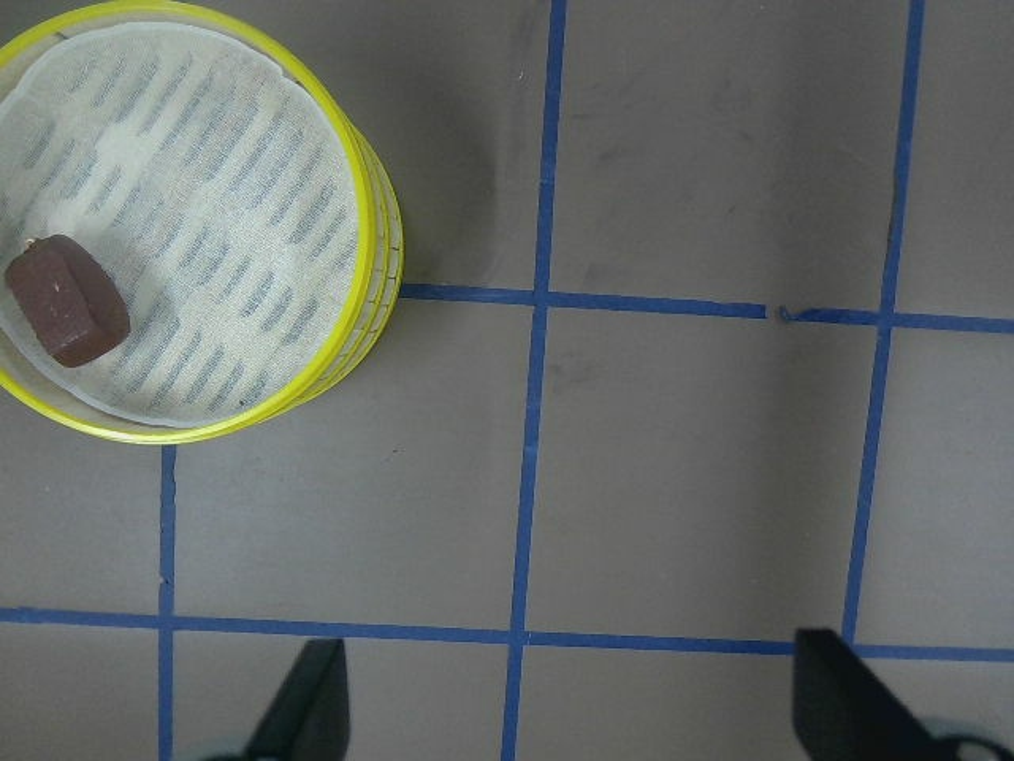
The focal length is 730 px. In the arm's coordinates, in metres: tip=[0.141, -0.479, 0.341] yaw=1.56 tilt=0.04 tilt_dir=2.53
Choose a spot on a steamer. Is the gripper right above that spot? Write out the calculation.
Steamer: pixel (198, 222)
Spot straight below the gripper: (517, 437)
Gap right in the image: about -0.173 m
Gap up in the image: about 0.133 m
Image right, in the arm's axes = (cos(yaw), sin(yaw)) = (cos(1.56), sin(1.56)) = (0.011, 1.000)
Image up, in the arm's axes = (-sin(yaw), cos(yaw)) = (-1.000, 0.011)
Move = gap right * image right + gap up * image up = -0.173 * (0.011, 1.000) + 0.133 * (-1.000, 0.011) = (-0.135, -0.172) m
Goal = tip + move = (0.141, -0.479) + (-0.135, -0.172) = (0.006, -0.651) m
Distance to move = sqrt((-0.135)^2 + (-0.172)^2) = 0.219 m
Lined up (within 0.02 m)? 0.219 >= 0.02, so no
